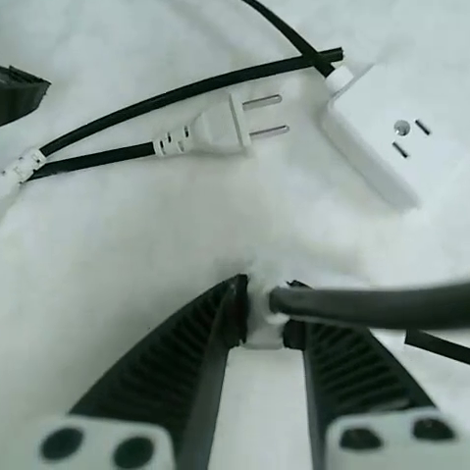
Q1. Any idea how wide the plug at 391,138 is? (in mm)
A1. 33 mm

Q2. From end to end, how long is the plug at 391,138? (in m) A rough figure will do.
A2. 0.06 m

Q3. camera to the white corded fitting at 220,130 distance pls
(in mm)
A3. 177 mm

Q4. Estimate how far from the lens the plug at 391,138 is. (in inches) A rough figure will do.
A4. 6 in

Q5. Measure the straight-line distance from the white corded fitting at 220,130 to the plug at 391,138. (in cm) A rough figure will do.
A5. 7 cm

